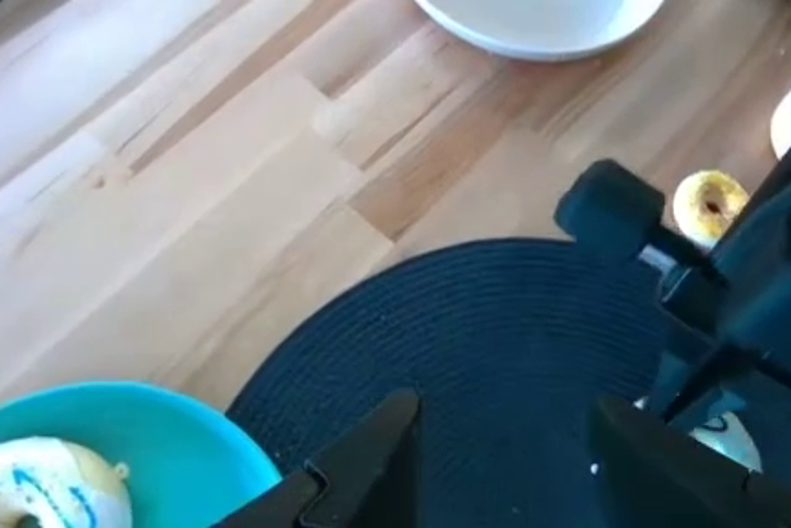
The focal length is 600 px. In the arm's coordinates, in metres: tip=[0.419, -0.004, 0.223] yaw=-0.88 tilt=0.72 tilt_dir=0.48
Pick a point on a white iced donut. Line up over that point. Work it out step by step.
White iced donut: at (22, 494)
Spot straight below the gripper: (408, 499)
Gap right in the picture ≈ -0.172 m
Gap up in the picture ≈ -0.003 m
Picture right, in the arm's axes = (cos(yaw), sin(yaw)) = (cos(-0.88), sin(-0.88)) = (0.637, -0.771)
Picture up, in the arm's axes = (-sin(yaw), cos(yaw)) = (0.771, 0.637)
Move = gap right × picture right + gap up × picture up = -0.172 × (0.637, -0.771) + (-0.003) × (0.771, 0.637) = (-0.112, 0.131) m
New position = tip + move = (0.419, -0.004) + (-0.112, 0.131) = (0.307, 0.127) m
Distance to move = √((-0.112)² + 0.131²) = 0.172 m
Lined up to begin with (within 0.02 m)? 0.172 ≥ 0.02, so no
